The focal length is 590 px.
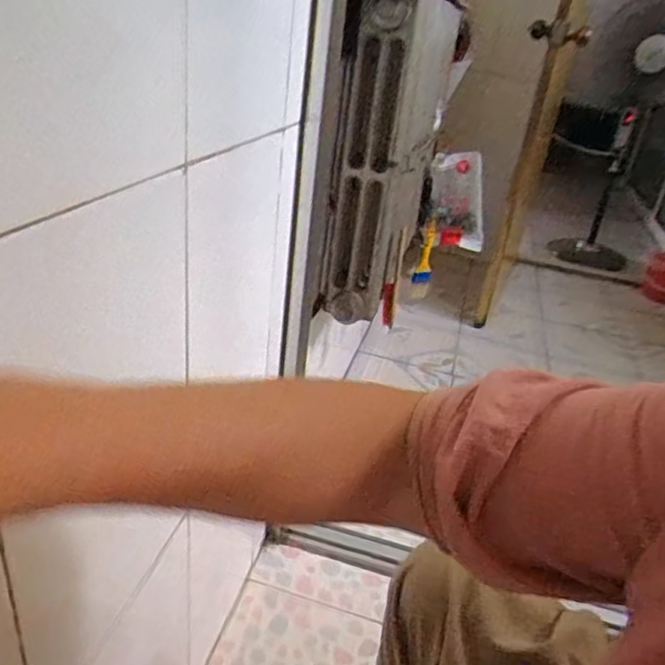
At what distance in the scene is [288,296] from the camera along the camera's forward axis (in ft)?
3.031

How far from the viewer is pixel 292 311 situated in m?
0.953

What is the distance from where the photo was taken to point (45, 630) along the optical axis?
817mm

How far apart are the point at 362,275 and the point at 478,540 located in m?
0.856

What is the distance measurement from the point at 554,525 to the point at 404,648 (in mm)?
330

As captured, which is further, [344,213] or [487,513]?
[344,213]

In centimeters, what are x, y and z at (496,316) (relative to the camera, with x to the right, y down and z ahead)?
(62.6, -6.2, 225.4)

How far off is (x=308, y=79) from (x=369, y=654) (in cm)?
88.8

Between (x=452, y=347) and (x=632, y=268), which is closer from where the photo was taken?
(x=452, y=347)

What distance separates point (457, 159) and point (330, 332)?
567mm

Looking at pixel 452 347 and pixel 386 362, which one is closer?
pixel 386 362

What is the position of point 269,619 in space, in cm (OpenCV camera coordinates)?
(-10.7, 49.2, 100.8)

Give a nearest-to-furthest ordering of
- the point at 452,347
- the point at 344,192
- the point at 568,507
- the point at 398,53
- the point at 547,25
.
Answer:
1. the point at 568,507
2. the point at 398,53
3. the point at 344,192
4. the point at 547,25
5. the point at 452,347

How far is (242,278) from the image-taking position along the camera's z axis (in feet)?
2.836

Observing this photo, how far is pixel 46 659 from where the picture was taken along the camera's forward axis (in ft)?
2.650

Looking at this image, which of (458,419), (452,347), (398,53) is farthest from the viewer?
(452,347)

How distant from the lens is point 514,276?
2.505 meters

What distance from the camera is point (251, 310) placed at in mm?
896

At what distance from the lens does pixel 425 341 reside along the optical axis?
2.055 metres

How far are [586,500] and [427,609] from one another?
28.9 cm

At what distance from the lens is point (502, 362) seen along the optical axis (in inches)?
81.61

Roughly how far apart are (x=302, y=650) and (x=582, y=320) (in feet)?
5.601

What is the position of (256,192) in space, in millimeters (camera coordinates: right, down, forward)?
(-100, -184, 774)
